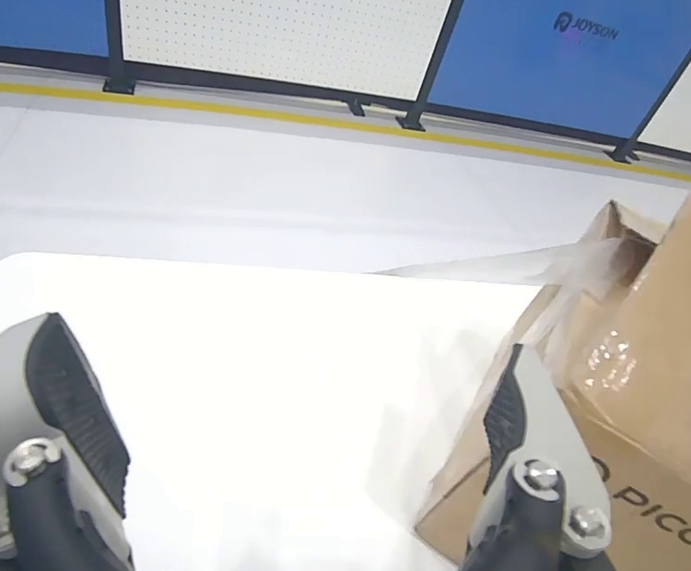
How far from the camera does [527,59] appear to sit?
8.039ft

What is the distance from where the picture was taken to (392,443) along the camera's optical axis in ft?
1.096

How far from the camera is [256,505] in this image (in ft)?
0.888

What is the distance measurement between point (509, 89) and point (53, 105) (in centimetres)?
226.1

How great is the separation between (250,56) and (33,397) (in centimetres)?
233.2

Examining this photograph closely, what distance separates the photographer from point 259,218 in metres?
1.569

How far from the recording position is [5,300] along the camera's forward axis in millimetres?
327

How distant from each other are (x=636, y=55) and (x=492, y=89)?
2.652 feet

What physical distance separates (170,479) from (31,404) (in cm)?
22.5

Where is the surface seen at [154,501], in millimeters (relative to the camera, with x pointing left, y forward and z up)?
(120, 254, -136)

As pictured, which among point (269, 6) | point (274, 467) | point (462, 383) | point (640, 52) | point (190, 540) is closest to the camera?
point (190, 540)

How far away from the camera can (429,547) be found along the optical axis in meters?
0.283

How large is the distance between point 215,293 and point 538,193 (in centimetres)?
223.2

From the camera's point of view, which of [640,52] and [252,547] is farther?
[640,52]

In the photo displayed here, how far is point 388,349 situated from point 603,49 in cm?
278.5

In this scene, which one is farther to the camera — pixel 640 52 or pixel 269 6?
pixel 640 52

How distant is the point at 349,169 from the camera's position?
1.996m

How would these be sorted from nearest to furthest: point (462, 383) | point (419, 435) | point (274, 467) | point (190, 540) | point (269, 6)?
point (190, 540) < point (274, 467) < point (419, 435) < point (462, 383) < point (269, 6)

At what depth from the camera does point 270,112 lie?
2.218m

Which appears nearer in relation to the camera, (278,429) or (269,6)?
(278,429)

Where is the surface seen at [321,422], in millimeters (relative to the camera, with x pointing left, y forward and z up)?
(18, 331, -105)

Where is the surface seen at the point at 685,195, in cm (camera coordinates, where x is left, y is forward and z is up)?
(-207.3, 288.2, 54.8)

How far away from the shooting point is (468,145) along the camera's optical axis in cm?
251.9
